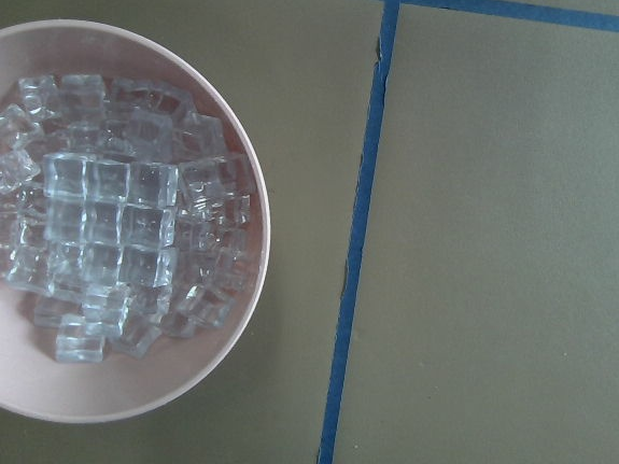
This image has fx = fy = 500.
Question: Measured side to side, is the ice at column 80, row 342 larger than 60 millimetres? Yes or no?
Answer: No

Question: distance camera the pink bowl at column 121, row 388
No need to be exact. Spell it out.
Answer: Two hundred eighty millimetres

